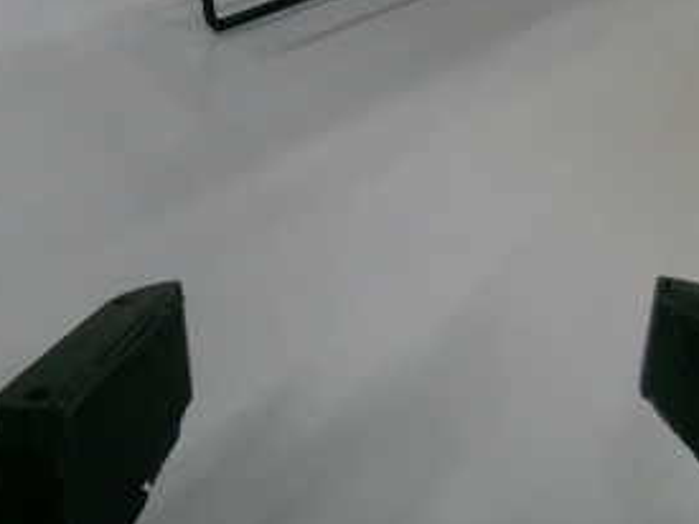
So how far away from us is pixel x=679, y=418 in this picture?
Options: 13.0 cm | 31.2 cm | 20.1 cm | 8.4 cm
8.4 cm
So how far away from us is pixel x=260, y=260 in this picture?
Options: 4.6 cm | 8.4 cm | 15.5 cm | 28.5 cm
15.5 cm
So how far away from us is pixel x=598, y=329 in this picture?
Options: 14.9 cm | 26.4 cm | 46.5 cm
14.9 cm
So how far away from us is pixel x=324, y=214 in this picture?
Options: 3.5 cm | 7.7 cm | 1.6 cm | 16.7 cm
16.7 cm
